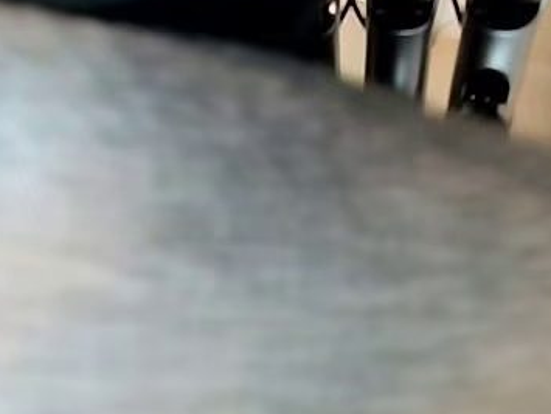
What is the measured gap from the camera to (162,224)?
6.7 cm

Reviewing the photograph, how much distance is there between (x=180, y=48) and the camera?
0.07 meters

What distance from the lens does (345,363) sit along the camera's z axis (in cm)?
6.7

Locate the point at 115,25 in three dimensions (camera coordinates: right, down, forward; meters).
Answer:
(-0.020, -0.023, 0.065)

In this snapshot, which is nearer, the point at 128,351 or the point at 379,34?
the point at 128,351

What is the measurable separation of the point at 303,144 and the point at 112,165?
0.03 metres

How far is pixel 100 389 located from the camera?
61 mm

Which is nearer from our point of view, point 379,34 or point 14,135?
point 14,135

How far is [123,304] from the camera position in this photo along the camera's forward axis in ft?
0.21

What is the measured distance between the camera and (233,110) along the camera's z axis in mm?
73

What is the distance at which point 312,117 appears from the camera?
7.4 centimetres

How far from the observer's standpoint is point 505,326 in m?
0.07

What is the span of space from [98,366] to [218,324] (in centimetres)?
1.6

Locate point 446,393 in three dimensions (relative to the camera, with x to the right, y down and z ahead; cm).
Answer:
(2.5, 2.7, 6.9)

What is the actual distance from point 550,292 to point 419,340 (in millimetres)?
26

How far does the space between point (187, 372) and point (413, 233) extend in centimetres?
3.8
